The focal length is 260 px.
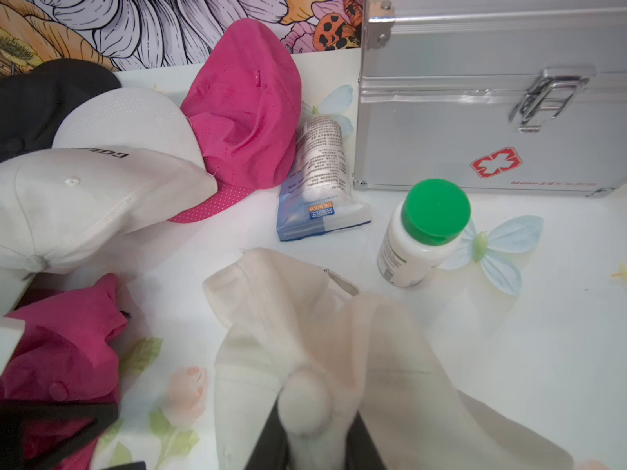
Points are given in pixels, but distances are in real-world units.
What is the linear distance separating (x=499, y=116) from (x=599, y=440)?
0.804ft

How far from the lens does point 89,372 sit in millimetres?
236

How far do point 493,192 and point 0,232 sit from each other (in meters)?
0.449

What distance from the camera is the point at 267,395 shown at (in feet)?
0.410

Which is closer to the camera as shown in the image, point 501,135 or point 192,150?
point 501,135

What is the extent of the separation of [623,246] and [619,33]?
189 mm

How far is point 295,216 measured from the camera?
0.274m

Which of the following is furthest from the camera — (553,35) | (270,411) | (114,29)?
(114,29)

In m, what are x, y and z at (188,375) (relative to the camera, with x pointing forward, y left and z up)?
(0.244, 0.119, -0.124)

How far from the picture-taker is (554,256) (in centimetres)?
24.9

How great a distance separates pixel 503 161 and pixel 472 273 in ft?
0.333

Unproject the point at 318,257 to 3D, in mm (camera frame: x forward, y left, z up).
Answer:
(274, -6, -22)

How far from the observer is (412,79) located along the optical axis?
0.615 feet

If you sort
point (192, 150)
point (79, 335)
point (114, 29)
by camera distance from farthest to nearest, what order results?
1. point (114, 29)
2. point (192, 150)
3. point (79, 335)

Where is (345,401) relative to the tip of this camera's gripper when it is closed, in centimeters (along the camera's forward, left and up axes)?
(-2.2, -0.8, 1.2)

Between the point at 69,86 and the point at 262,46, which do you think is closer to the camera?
the point at 262,46

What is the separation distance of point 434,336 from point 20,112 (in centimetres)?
49.3

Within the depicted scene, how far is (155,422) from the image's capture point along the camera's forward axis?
233mm

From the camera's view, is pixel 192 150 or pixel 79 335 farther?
pixel 192 150

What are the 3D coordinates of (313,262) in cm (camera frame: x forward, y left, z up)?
(27.2, 0.0, -2.7)

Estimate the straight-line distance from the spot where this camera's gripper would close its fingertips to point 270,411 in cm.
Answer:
2.2

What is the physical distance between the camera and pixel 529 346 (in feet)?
0.734

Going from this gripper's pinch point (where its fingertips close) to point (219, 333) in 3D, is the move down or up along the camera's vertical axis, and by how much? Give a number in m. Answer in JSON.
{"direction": "down", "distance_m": 0.036}

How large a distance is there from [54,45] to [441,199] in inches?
21.90

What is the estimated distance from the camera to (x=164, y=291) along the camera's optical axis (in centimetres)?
27.8

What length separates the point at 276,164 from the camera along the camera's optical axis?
27.8cm

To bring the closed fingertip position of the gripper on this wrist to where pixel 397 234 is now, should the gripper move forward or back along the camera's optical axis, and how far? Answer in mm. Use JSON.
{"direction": "forward", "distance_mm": 94}
